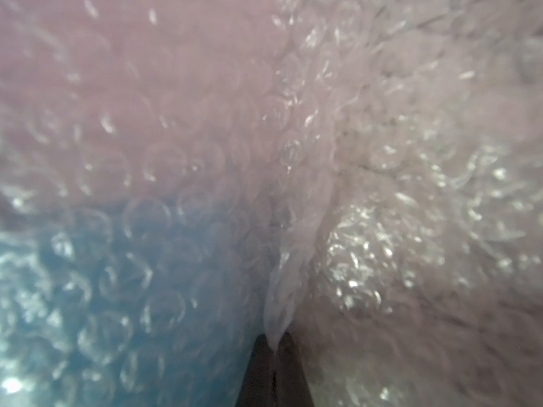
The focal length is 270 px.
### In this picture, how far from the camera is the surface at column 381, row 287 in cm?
Roughly 7.4 cm from the viewpoint.

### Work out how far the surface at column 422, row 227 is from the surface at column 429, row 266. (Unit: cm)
About 0.9 cm apart.

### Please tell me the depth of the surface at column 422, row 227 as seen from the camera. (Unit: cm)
It's about 6.6 cm away.

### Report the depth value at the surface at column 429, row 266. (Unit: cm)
Somewhere near 6.6 cm.

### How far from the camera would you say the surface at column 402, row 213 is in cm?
6.8 cm from the camera.

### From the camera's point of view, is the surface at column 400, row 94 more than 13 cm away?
nope

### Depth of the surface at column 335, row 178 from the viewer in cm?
About 7.9 cm from the camera.

